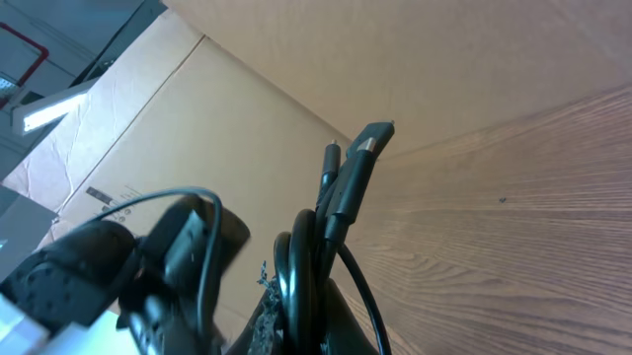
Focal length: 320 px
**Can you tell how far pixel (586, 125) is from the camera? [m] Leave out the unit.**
0.379

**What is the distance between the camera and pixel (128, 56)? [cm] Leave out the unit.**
93.8

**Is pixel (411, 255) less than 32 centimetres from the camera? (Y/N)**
N

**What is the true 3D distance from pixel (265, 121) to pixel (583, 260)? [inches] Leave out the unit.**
33.3

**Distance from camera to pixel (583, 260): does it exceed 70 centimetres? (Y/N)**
N

